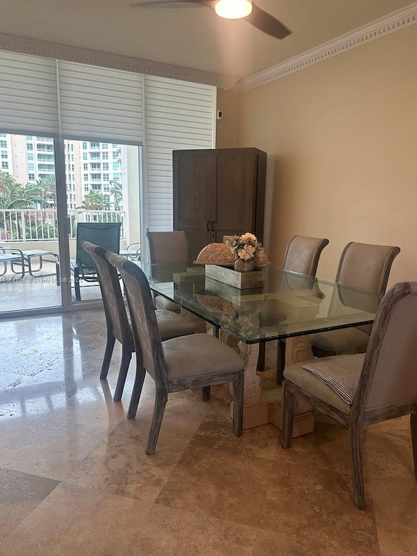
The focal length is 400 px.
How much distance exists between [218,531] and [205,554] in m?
0.12

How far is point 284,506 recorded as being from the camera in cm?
170

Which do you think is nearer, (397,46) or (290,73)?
(397,46)

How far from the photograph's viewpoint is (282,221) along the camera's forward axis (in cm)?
452

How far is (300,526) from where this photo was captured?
5.25 ft

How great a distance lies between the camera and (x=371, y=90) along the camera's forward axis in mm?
3391

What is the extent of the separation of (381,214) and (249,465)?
2.41 meters

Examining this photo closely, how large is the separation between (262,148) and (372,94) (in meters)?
1.53

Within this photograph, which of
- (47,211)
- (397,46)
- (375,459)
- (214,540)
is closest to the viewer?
(214,540)

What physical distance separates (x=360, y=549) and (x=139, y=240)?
4103mm

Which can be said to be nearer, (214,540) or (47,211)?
(214,540)

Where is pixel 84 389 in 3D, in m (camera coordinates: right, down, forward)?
(-0.86, 0.77, 2.73)

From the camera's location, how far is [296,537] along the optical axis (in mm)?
1548

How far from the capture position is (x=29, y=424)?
230 cm

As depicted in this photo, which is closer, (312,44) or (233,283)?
(233,283)

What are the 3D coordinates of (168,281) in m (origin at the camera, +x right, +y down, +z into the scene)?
(-0.29, 0.03, 2.89)

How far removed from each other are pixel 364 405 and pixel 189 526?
87cm

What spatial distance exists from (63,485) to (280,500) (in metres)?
0.99

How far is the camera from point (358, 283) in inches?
111

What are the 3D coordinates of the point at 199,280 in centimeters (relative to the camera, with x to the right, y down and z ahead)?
(-7, 2, 290)

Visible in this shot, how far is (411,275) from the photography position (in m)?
3.16

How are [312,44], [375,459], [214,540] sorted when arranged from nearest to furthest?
1. [214,540]
2. [375,459]
3. [312,44]

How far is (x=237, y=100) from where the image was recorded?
16.5ft
